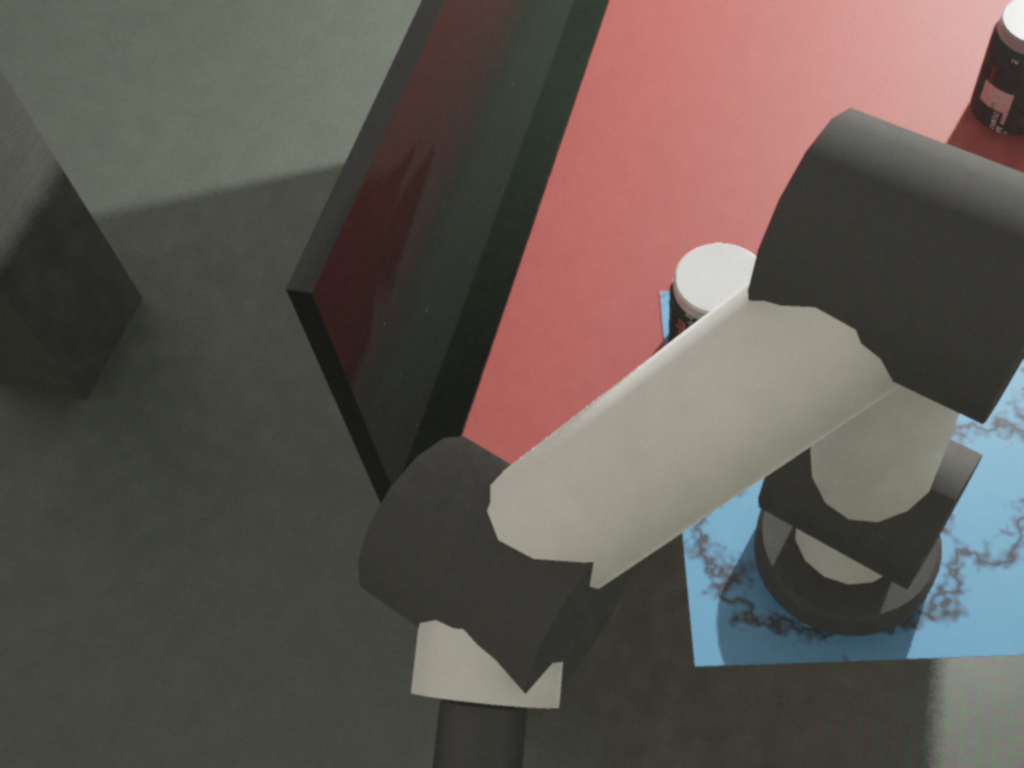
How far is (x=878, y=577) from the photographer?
0.806m

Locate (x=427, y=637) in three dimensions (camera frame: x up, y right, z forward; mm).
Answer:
(-131, -44, 573)

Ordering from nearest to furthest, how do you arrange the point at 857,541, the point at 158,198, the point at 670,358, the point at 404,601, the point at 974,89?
the point at 670,358 < the point at 404,601 < the point at 857,541 < the point at 974,89 < the point at 158,198

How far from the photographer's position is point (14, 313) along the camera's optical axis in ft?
5.668

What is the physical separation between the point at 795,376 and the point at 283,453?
4.773 feet

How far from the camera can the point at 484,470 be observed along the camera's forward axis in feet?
1.928

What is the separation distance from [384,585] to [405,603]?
0.048 ft

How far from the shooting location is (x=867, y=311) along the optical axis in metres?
0.458

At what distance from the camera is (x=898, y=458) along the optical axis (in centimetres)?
60.2

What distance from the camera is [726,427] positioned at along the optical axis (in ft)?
1.634

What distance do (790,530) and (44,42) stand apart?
2.277m

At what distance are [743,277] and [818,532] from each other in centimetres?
24.1

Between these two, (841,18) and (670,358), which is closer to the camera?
(670,358)

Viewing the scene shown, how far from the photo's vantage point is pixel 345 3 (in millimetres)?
2472

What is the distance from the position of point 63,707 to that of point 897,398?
4.833 feet

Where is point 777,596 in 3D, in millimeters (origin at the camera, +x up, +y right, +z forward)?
(-160, 199, 830)

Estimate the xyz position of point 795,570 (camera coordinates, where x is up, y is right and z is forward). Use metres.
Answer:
(-0.138, 0.210, 0.818)

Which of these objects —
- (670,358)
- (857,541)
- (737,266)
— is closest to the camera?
(670,358)

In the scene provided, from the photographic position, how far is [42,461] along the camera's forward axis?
6.174 ft

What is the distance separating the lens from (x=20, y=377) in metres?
1.930

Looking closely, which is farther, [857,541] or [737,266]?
[737,266]

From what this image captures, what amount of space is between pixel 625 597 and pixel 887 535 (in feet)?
3.158
